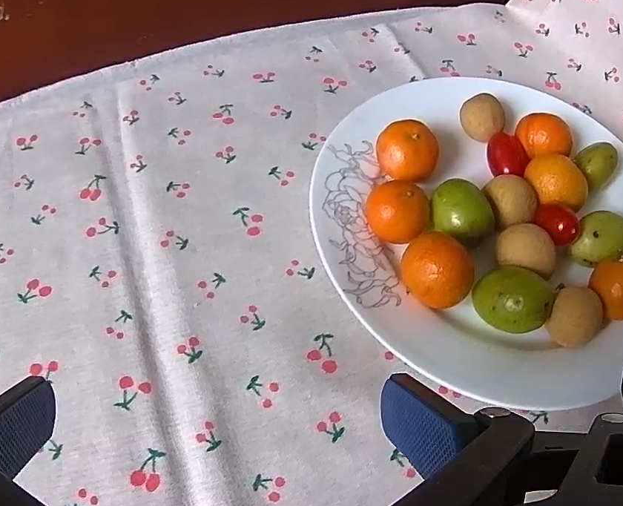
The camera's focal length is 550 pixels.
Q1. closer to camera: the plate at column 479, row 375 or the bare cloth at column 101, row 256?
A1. The plate.

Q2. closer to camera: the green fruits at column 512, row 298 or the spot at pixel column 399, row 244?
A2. The green fruits at column 512, row 298.

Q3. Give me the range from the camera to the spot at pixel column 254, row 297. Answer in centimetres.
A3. Roughly 25 cm.

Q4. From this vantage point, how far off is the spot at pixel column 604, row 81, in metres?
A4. Roughly 0.34 m.

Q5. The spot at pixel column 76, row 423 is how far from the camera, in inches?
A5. Roughly 8 in.

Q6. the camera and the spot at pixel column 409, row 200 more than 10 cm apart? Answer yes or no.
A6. Yes.

